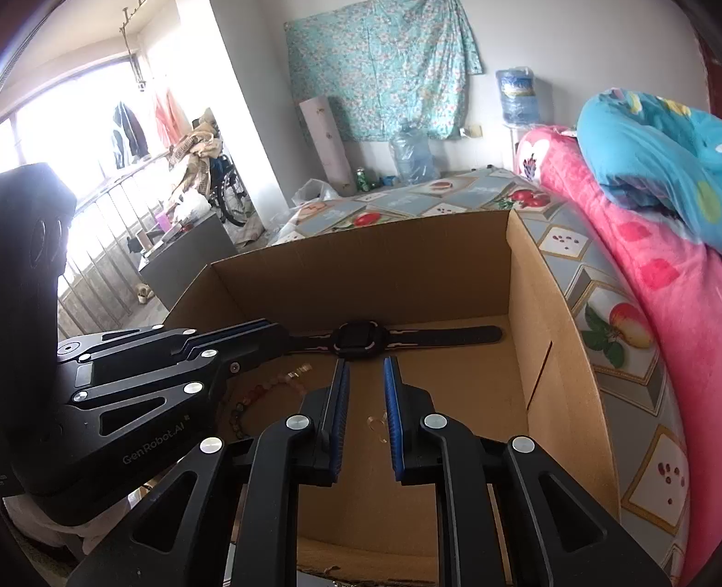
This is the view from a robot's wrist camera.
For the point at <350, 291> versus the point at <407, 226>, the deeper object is the point at <350, 291>.
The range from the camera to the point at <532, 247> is 0.143 metres.
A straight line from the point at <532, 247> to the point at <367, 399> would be 0.170 metres long.
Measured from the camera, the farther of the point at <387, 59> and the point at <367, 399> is the point at <387, 59>.
